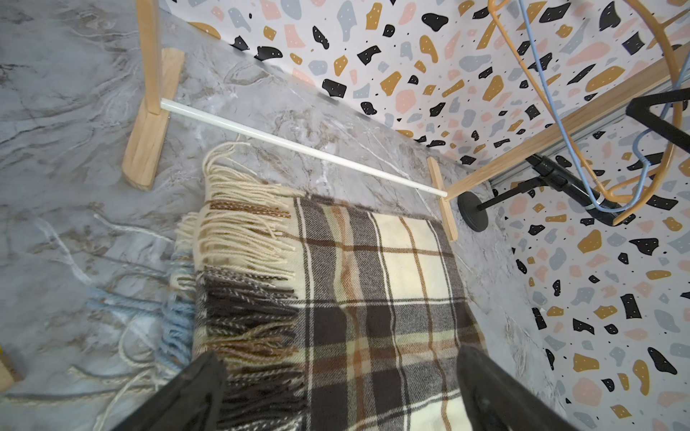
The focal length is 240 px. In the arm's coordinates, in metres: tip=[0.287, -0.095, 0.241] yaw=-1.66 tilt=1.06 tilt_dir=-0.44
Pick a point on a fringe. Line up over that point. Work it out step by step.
Fringe: pixel (240, 246)
Where the gripper would land: (242, 362)
Error right in the image ≈ -0.022 m
Error up in the image ≈ 0.102 m
Image right, in the arm's axes = (cos(yaw), sin(yaw)) = (cos(-1.66), sin(-1.66)) = (-0.089, -0.996)
Image up, in the arm's axes = (-sin(yaw), cos(yaw)) = (0.996, -0.089)
Move = error right × image right + error up × image up = -0.022 × (-0.089, -0.996) + 0.102 × (0.996, -0.089) = (0.104, 0.013) m
Goal = tip + move = (0.287, -0.095) + (0.104, 0.013) = (0.391, -0.082) m
Distance to move = √(0.104² + 0.013²) = 0.105 m
Lined up already (within 0.02 m)? 0.105 ≥ 0.02, so no
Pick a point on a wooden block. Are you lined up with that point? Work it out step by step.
Wooden block: pixel (145, 146)
Where the gripper would land: (242, 362)
Error right in the image ≈ -0.142 m
Error up in the image ≈ 0.209 m
Image right, in the arm's axes = (cos(yaw), sin(yaw)) = (cos(-1.66), sin(-1.66)) = (-0.089, -0.996)
Image up, in the arm's axes = (-sin(yaw), cos(yaw)) = (0.996, -0.089)
Move = error right × image right + error up × image up = -0.142 × (-0.089, -0.996) + 0.209 × (0.996, -0.089) = (0.221, 0.123) m
Goal = tip + move = (0.287, -0.095) + (0.221, 0.123) = (0.508, 0.028) m
Distance to move = √(0.221² + 0.123²) = 0.253 m
Lined up (within 0.02 m)? 0.253 ≥ 0.02, so no
